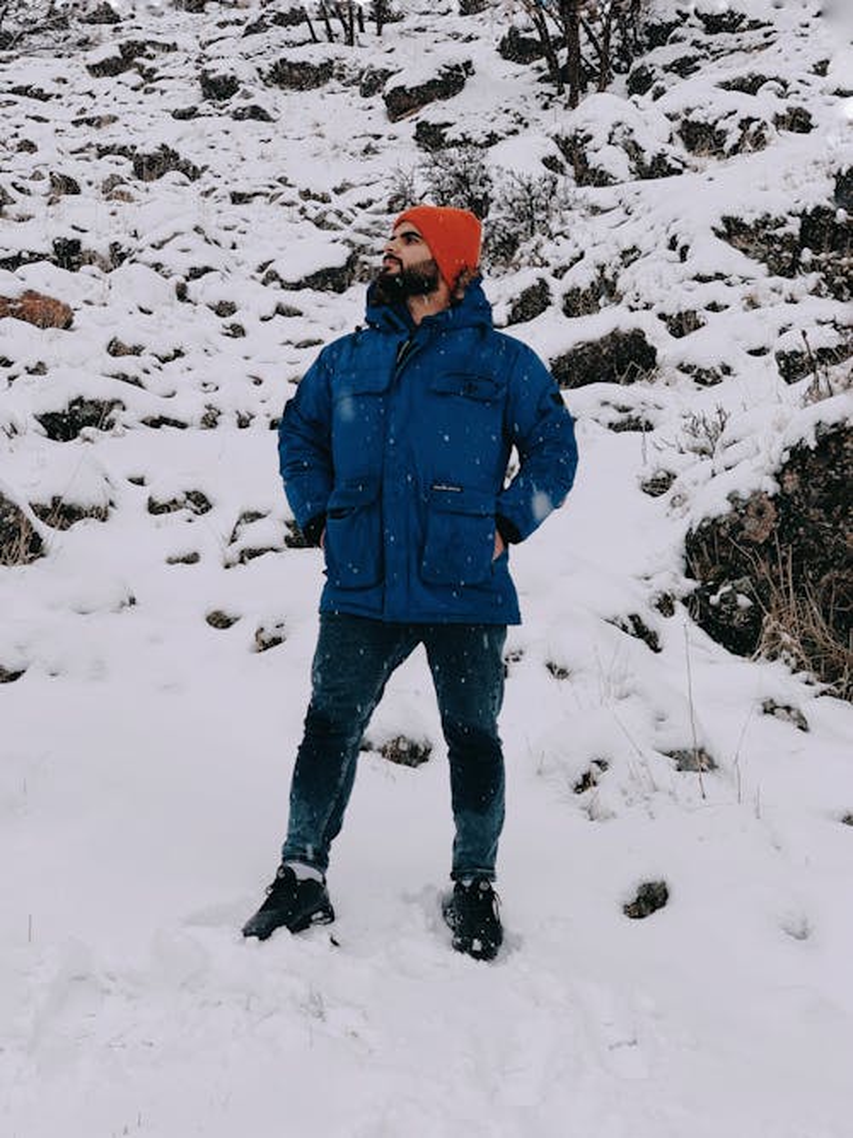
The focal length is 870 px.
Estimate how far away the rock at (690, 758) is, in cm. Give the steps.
Opposite edges: (664, 753), (717, 767)
True size: about 20.6 cm
Size in pixels = sqrt((717 - 664)^2 + (767 - 753)^2) = 55 px
Depth = focal length * true size / size in pixels = 870 * 20.6 / 55 = 325.9 cm
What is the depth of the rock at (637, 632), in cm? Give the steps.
Opposite edges: (613, 619), (661, 651)
True size: about 28.5 cm
Size in pixels = sqrt((661 - 613)^2 + (651 - 619)^2) = 58 px
Depth = focal length * true size / size in pixels = 870 * 28.5 / 58 = 427.5 cm
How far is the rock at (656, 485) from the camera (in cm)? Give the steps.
Opposite edges: (645, 493), (674, 472)
True size: about 23.3 cm
Size in pixels = sqrt((674 - 645)^2 + (493 - 472)^2) = 36 px
Depth = focal length * true size / size in pixels = 870 * 23.3 / 36 = 563.1 cm
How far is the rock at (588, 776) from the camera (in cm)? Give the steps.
Opposite edges: (604, 759), (577, 794)
True size: about 16.9 cm
Size in pixels = sqrt((604 - 577)^2 + (794 - 759)^2) = 44 px
Depth = focal length * true size / size in pixels = 870 * 16.9 / 44 = 334.2 cm
